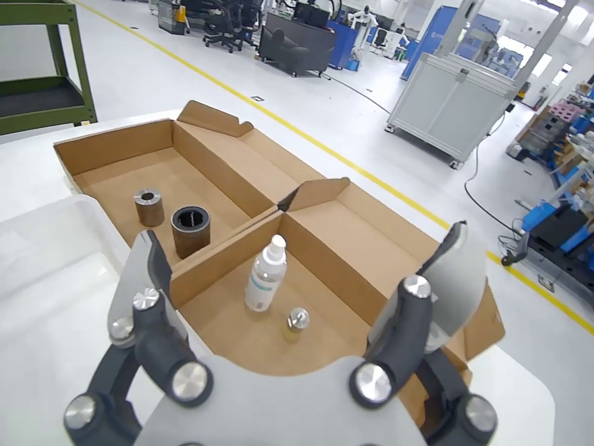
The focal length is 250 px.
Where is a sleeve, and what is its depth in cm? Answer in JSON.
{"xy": [193, 231], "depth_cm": 32.3}
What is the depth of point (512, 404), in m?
0.323
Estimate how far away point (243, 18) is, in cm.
382.1
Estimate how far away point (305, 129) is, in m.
2.216
